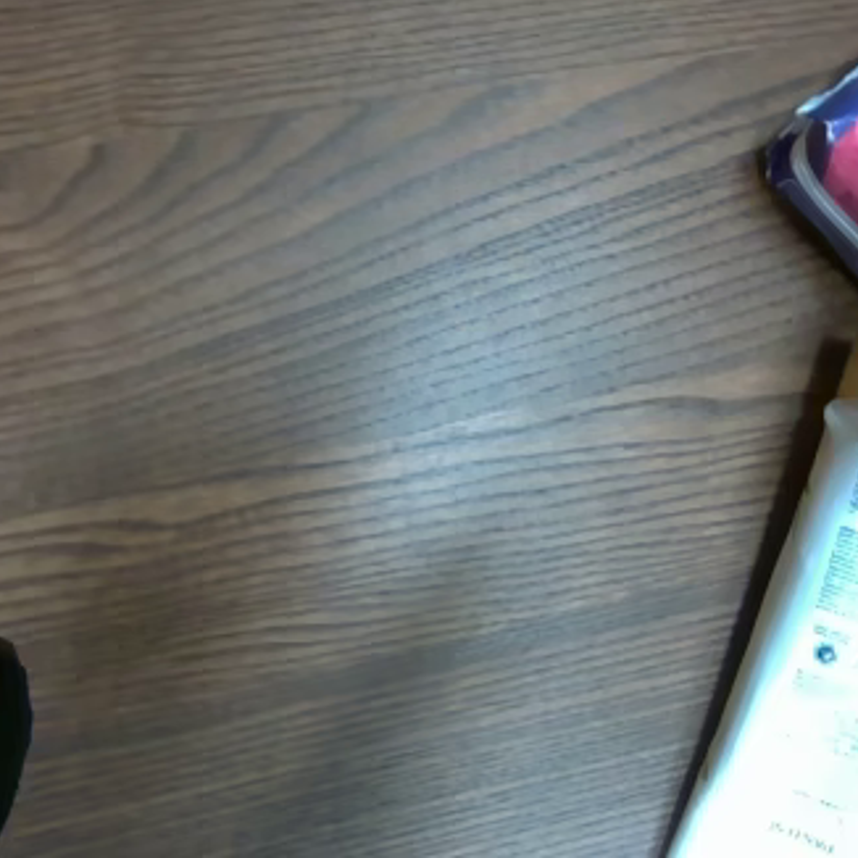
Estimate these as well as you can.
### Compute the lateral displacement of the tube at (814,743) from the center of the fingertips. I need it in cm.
Right by 11.6 cm.

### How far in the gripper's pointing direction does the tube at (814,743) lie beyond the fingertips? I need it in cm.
12.8 cm.

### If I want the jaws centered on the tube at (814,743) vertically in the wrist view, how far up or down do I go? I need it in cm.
Down by 15.5 cm.

